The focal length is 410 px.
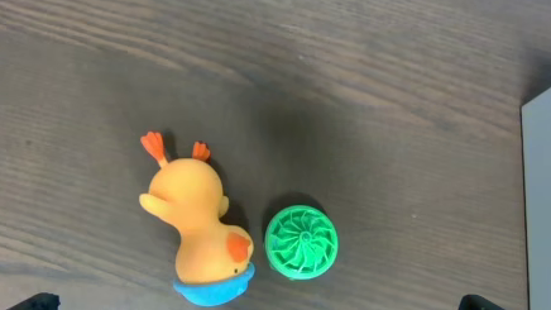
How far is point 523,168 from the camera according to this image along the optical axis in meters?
0.364

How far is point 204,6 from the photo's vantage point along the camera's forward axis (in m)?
0.377

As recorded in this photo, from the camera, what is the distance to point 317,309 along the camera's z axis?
0.296 metres

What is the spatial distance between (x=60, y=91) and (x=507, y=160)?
382 mm

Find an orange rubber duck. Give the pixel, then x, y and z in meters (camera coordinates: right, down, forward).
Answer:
(200, 214), at (-0.050, 0.039, 0.266)

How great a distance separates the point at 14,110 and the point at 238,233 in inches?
8.29

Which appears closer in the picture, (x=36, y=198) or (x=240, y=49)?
(x=36, y=198)

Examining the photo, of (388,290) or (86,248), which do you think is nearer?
(86,248)

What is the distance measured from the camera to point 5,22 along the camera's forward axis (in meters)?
0.345

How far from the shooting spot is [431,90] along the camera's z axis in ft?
1.238

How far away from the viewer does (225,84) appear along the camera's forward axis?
0.352m

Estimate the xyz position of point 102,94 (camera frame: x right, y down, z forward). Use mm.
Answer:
(-143, -50, 333)

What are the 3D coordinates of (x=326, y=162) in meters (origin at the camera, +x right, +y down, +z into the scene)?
(0.041, 0.006, 0.339)

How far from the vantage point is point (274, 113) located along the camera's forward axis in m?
0.348

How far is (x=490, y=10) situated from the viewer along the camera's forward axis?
420mm

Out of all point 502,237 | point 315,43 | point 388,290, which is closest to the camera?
point 388,290

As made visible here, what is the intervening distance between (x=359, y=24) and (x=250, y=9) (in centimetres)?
10.2

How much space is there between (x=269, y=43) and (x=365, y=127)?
0.371 feet
